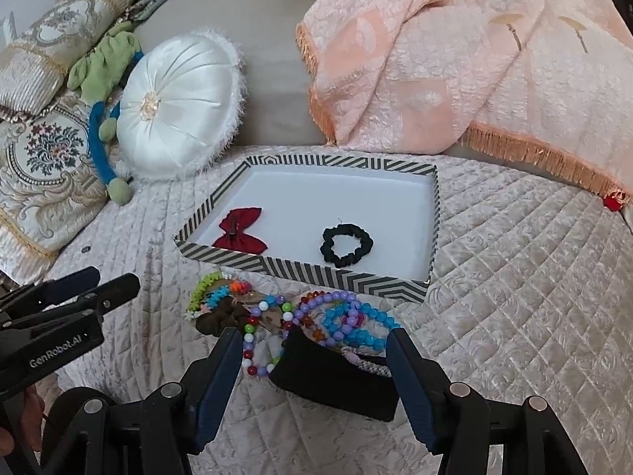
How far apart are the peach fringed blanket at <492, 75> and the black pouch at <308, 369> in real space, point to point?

About 20.0 inches.

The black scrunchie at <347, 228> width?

About 2.5 inches.

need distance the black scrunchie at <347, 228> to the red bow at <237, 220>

About 6.2 inches.

